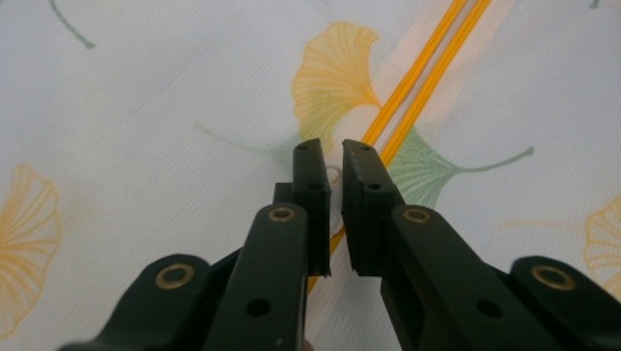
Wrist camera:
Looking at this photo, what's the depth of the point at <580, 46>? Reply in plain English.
The z-distance from the camera to the point at <580, 46> is 13.8 centimeters.

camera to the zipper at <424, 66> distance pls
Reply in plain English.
In camera coordinates, the zipper at <424, 66> has a depth of 12.7 centimeters.

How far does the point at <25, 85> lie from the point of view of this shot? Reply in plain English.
Relative to the camera, the point at <25, 85> sits at a depth of 11.2 centimeters.

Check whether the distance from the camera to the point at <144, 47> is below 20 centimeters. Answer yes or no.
Yes

